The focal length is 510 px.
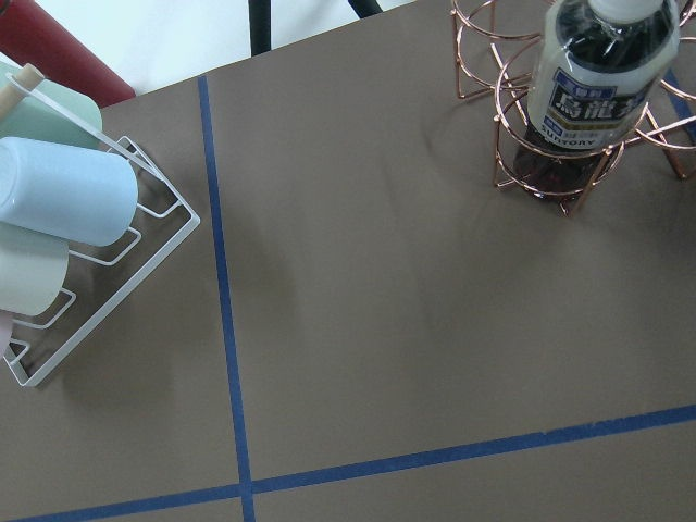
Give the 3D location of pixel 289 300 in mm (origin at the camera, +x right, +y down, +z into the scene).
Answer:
(-50, 32, 435)

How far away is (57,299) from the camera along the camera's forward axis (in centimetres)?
49.2

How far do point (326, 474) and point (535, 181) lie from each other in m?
0.273

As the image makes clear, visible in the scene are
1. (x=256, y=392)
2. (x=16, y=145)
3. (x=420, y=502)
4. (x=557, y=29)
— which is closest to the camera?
(x=557, y=29)

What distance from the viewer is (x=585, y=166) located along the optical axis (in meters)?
0.328

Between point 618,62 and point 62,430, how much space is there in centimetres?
50.9

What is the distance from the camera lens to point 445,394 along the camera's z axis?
1.264 feet

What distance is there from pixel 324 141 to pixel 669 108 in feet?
0.928

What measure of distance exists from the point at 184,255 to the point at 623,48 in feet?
1.250

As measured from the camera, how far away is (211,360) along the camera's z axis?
43.9 centimetres

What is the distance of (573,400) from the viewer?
36.2 centimetres

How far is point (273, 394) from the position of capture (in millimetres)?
419

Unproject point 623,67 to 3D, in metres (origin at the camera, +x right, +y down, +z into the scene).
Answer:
(0.126, -0.090, 0.230)

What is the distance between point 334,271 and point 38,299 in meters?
0.229

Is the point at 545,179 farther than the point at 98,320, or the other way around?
the point at 98,320

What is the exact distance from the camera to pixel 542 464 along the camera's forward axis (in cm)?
35.7

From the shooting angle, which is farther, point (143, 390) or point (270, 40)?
point (270, 40)

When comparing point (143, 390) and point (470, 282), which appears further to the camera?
point (143, 390)

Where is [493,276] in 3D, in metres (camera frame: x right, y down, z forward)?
(0.114, 0.010, 0.398)

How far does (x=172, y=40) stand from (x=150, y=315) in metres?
0.427

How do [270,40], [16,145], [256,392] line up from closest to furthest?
[16,145]
[256,392]
[270,40]

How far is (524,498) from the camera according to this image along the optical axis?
355 millimetres

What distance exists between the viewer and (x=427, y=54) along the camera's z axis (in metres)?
0.460
